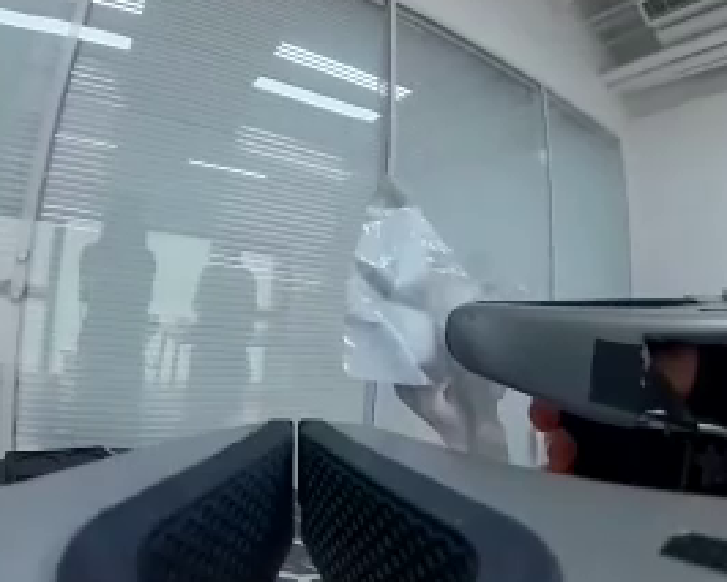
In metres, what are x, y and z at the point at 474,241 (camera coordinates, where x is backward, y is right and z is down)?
(-1.729, 0.467, -0.199)

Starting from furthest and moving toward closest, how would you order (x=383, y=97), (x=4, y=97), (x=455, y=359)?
(x=383, y=97), (x=4, y=97), (x=455, y=359)

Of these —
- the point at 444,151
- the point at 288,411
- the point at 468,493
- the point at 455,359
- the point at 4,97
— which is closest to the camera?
the point at 468,493

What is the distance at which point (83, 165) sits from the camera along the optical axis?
0.882m

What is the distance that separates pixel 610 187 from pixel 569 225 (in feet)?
2.332

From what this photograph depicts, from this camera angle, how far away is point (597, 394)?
115mm

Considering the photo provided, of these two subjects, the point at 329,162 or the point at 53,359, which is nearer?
the point at 53,359

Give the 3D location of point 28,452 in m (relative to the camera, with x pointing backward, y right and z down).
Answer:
(-0.642, -0.636, 0.348)

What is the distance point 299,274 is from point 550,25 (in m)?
2.358

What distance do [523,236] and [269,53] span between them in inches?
55.45

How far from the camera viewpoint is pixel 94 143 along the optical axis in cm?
89.3

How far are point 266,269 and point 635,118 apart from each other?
310.7cm

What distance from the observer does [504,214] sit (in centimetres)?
185.1

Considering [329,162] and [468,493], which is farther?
[329,162]

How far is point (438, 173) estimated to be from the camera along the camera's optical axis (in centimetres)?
160.9

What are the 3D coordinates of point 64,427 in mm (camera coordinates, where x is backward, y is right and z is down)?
(-885, -745, 383)

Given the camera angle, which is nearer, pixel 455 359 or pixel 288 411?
pixel 455 359

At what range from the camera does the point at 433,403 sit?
0.534 feet

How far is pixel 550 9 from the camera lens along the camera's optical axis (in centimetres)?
226.5

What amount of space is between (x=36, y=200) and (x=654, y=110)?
3731mm

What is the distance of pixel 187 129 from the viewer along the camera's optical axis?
3.416ft

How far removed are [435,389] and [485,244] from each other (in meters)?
1.699

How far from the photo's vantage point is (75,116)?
85.4 cm
